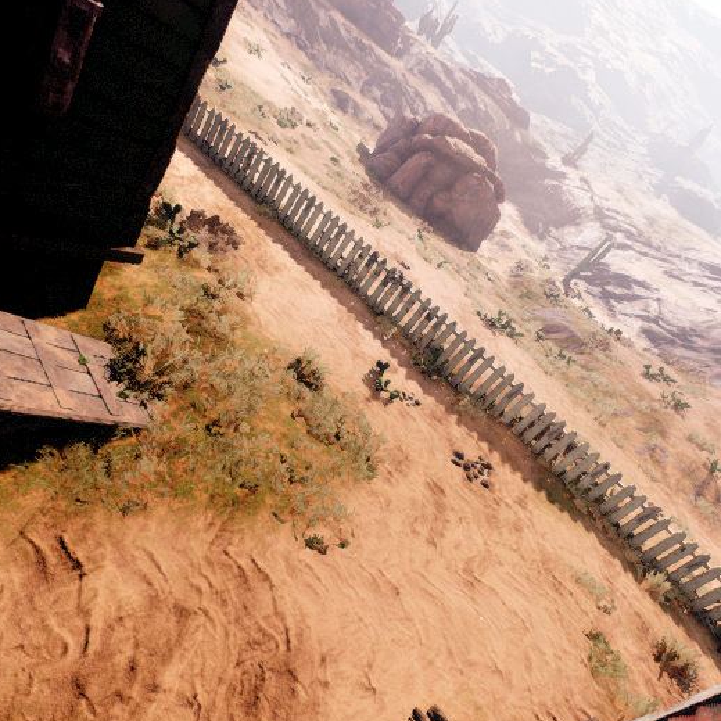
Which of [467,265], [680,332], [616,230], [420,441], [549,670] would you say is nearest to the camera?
[549,670]

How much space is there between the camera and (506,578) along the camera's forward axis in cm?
533

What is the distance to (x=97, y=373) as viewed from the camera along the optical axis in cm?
398

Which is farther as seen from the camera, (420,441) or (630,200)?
(630,200)

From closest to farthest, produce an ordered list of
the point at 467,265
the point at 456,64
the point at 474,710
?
the point at 474,710 → the point at 467,265 → the point at 456,64

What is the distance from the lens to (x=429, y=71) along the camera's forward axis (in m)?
50.4

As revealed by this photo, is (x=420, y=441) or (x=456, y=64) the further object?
(x=456, y=64)

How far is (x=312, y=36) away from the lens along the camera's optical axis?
39.0 metres

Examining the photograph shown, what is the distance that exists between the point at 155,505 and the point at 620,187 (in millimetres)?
75474

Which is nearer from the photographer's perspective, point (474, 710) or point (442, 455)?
point (474, 710)

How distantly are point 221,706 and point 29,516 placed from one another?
1799 millimetres

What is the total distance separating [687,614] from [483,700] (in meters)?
5.69

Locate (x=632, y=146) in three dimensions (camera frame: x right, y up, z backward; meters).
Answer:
(46.41, 36.41, -74.67)

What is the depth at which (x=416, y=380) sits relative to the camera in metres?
8.36

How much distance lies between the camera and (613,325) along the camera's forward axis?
34576 millimetres

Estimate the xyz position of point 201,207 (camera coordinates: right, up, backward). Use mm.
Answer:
(-3017, 2921, -8513)

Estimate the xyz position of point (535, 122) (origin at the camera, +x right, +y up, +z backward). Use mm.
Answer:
(27133, 36670, -67995)

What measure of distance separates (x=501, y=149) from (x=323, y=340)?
54.8 metres

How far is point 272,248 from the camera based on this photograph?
901cm

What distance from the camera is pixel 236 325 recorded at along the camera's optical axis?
617 centimetres

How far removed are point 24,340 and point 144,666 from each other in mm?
2557

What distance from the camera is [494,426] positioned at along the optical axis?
847 cm

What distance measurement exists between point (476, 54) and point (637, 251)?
52182mm
